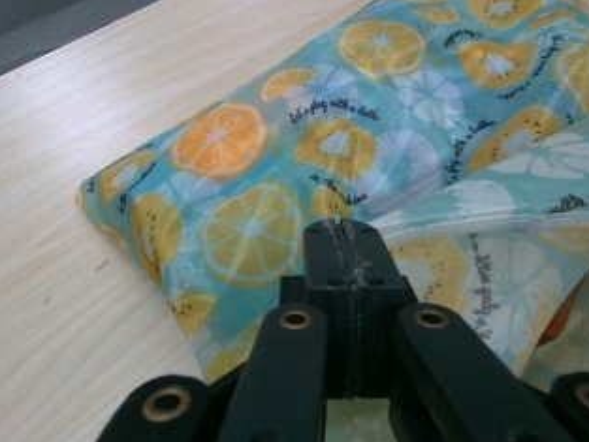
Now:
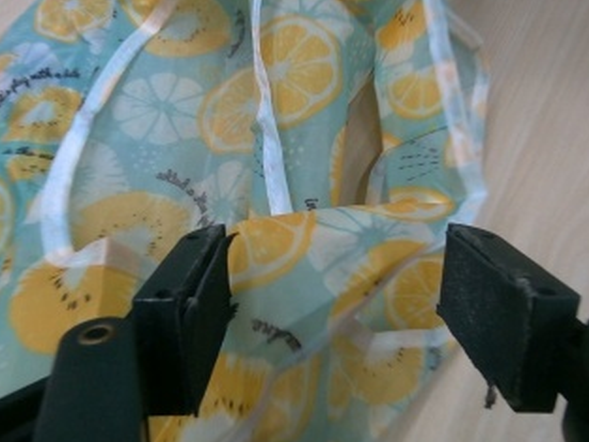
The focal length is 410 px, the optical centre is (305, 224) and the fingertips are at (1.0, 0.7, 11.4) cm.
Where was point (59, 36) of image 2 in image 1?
[363, 70]
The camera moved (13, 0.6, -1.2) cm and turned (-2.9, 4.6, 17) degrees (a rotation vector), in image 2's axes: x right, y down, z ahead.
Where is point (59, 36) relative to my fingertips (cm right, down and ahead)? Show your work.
Same point in image 1: (363, 70)
Lens distortion: small
Without the rotation = (363, 70) rotated by (2.9, -4.6, -17) degrees = (280, 41)
Shift in x = 280 - 59 = 221 px
Pixels from centre = 280 - 305 = -25 px
Depth = (focal length * move right - pixels from centre * move ahead) / shift = (410 * 13 - (-25) * (-1.2)) / 221 = (5330 - 30) / 221 = 5300 / 221 = 24.0 cm
Right of the camera ~ -14.6 cm
Down from the camera ~ -11.1 cm
Offset = (right, down, depth) - fingertips = (-14.6, -11.1, 24.0) - (1.0, 0.7, 11.4) = (-15.6, -11.8, 12.6) cm
Between the fingers? no
